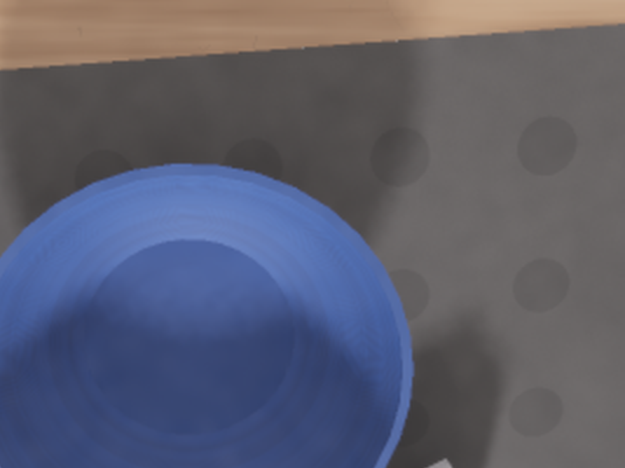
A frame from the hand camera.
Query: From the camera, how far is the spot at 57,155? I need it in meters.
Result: 0.226 meters
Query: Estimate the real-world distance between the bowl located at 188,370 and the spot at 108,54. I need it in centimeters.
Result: 10.7 centimeters
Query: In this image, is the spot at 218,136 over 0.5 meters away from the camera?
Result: no
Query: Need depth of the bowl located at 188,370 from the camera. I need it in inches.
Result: 9.8 inches
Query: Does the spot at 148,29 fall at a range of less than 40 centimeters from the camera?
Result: yes
